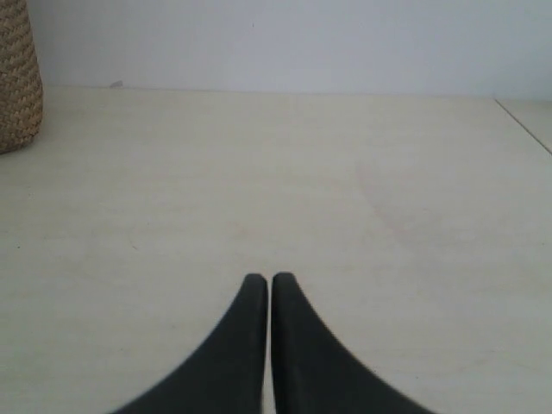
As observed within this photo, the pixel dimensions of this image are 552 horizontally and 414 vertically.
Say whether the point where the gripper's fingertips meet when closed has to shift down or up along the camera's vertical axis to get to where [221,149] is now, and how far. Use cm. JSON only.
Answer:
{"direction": "up", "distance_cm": 7.6}

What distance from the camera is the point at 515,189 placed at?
42.1 cm

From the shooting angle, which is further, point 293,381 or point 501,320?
point 501,320

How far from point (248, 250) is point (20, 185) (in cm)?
23.9

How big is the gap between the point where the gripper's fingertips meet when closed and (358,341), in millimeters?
179

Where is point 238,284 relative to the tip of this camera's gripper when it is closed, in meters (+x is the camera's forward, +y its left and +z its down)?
(0.196, 0.026, 0.038)

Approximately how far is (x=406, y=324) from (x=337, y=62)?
392 mm

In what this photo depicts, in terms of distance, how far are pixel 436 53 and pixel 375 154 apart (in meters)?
0.202

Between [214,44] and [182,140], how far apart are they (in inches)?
6.22

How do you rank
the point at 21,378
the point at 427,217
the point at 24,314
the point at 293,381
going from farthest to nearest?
the point at 427,217 → the point at 24,314 → the point at 21,378 → the point at 293,381

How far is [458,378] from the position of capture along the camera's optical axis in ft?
0.847

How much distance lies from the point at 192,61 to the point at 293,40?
0.140 meters

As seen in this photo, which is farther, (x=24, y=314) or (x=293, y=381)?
(x=24, y=314)

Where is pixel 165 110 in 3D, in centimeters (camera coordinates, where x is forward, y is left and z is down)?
(55.3, 14.1, -10.2)

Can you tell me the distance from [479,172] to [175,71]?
40.6 centimetres

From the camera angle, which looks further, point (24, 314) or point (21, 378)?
point (24, 314)

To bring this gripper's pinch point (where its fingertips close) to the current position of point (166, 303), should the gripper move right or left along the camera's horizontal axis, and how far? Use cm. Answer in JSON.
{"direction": "left", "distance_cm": 7.5}

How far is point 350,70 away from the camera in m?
0.586

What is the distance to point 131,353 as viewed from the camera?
0.269m

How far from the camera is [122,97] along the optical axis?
58.3cm

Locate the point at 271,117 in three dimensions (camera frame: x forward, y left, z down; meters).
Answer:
(0.542, 0.004, -0.092)

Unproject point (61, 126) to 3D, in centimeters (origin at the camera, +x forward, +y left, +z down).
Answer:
(51.1, 25.3, -7.5)

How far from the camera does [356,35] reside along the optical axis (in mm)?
558

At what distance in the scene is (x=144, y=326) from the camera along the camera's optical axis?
284 mm

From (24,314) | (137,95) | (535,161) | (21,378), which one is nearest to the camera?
(21,378)

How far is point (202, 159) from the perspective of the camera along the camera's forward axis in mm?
457

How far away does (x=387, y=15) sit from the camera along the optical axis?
21.39 inches
